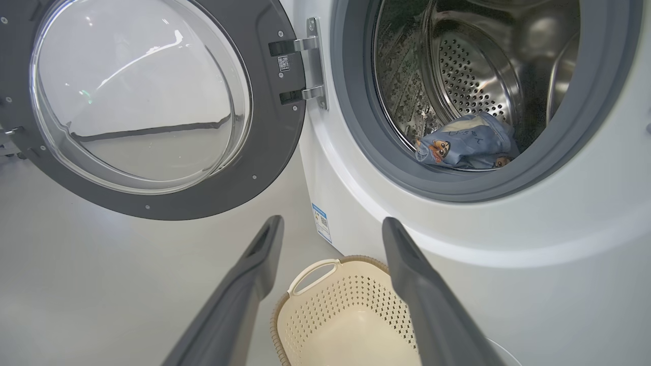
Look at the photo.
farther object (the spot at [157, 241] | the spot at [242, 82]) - the spot at [157, 241]
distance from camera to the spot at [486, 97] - 49.8 centimetres
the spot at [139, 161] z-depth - 35.0 centimetres
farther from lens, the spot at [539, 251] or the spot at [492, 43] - the spot at [492, 43]
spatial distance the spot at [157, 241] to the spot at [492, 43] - 96.8 centimetres
